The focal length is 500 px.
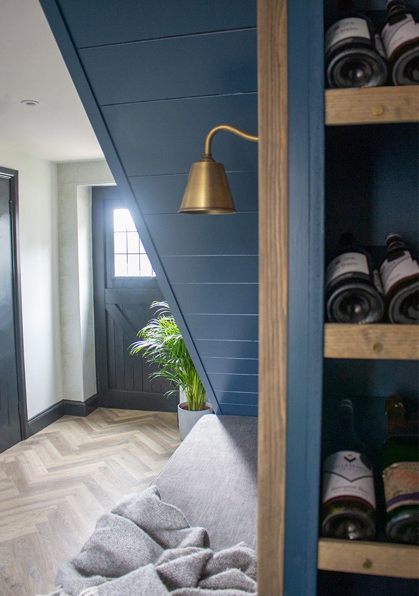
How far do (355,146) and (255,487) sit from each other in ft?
4.41

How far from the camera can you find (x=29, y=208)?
3980 mm

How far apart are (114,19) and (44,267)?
3.25 metres

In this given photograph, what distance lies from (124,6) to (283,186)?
0.73 m

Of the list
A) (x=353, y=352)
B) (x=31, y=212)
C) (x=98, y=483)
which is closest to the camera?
(x=353, y=352)

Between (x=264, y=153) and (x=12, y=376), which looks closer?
(x=264, y=153)

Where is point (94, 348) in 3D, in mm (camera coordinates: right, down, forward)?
(-1065, 464, 4656)

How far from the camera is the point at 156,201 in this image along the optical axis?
5.49 ft

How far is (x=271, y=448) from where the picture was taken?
75cm

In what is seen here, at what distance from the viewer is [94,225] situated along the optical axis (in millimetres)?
4543

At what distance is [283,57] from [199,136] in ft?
2.53

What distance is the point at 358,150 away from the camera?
0.91 metres

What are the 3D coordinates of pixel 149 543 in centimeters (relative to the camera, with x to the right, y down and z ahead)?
(-16, 64, 132)

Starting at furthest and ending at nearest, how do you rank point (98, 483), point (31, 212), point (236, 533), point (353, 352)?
point (31, 212), point (98, 483), point (236, 533), point (353, 352)

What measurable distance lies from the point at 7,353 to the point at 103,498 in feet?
4.42

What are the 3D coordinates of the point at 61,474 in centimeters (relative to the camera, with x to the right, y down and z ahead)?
(-100, 119, 340)

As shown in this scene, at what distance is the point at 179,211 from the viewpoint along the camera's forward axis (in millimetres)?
1297

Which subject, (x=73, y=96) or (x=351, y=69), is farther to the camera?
(x=73, y=96)

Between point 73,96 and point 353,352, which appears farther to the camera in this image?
point 73,96

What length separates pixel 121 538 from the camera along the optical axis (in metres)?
1.31

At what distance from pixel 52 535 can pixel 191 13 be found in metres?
2.60

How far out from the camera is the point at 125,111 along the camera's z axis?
1.41m

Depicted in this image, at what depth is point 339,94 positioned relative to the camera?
27.1 inches
